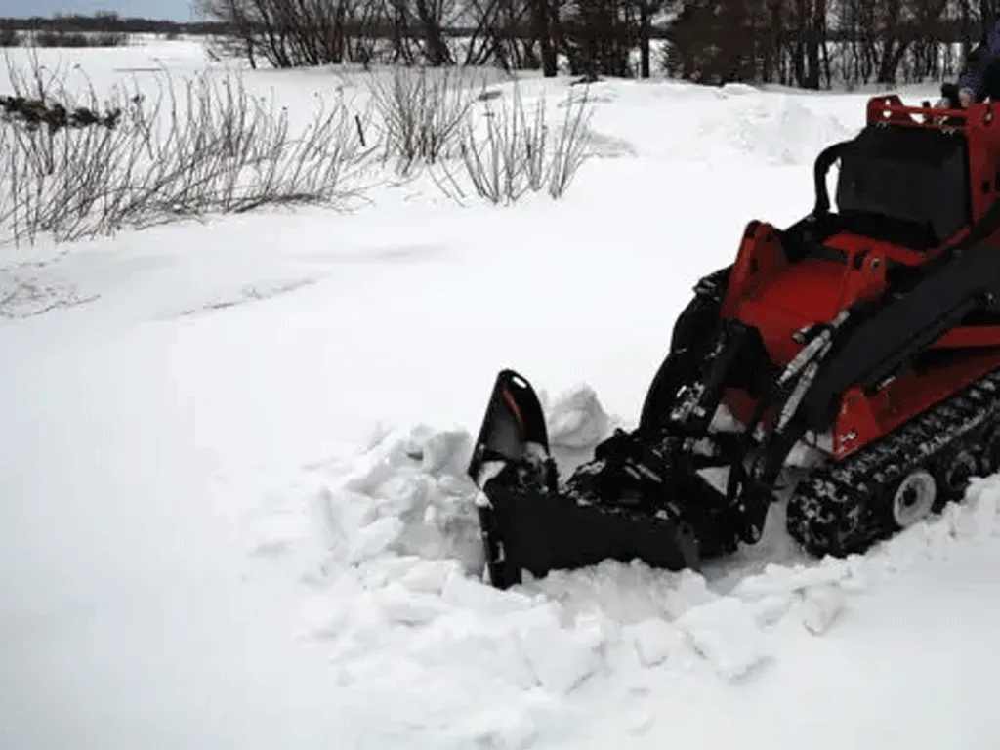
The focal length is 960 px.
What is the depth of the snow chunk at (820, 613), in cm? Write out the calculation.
Edge pixels: (822, 586), (822, 634)
Real size: about 12.6 cm
Size in the image = 634 - 586 = 48 px
Depth = focal length * real size / size in the image = 960 * 12.6 / 48 = 252.0 cm
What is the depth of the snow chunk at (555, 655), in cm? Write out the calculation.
Edge pixels: (517, 637), (605, 637)
Real size: about 21.7 cm
Size in the image = 605 - 517 = 88 px
Depth = focal length * real size / size in the image = 960 * 21.7 / 88 = 236.7 cm
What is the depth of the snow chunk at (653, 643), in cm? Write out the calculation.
Edge pixels: (637, 656), (679, 632)
Real size: about 12.3 cm
Size in the image = sqrt((679 - 637)^2 + (656 - 632)^2) = 48 px
Depth = focal length * real size / size in the image = 960 * 12.3 / 48 = 246.0 cm
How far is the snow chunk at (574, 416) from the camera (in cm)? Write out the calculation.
Edge pixels: (578, 384), (578, 450)
Real size: about 24.6 cm
Size in the image = 450 - 384 = 66 px
Depth = focal length * real size / size in the image = 960 * 24.6 / 66 = 357.8 cm
